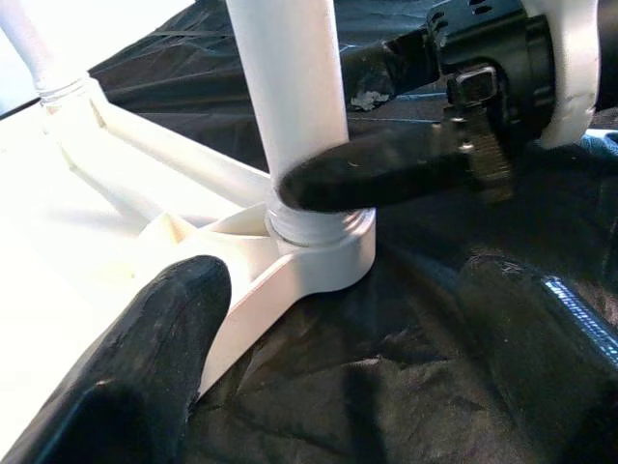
<question>Less than 7cm between the lens and the point at (405, 272)?
(1) Yes
(2) No</question>
<answer>(2) No</answer>
<question>How far is the point at (313, 327) from me, looking through this camera?
(1) 8cm
(2) 17cm</question>
<answer>(2) 17cm</answer>
<question>What is the distance between the point at (348, 425) and the point at (277, 36), measured point to point?
(1) 22cm
(2) 8cm
(3) 13cm</question>
<answer>(3) 13cm</answer>
<question>distance from camera to the point at (415, 373)?
(1) 15cm
(2) 4cm
(3) 9cm
(4) 6cm</question>
<answer>(1) 15cm</answer>
<question>Let me know the depth of the point at (348, 425).
(1) 14cm
(2) 23cm</question>
<answer>(1) 14cm</answer>
<question>How far apart, point to point, are the point at (588, 244) and the point at (459, 64)?
(1) 2cm
(2) 10cm
(3) 5cm
(4) 21cm</question>
<answer>(2) 10cm</answer>
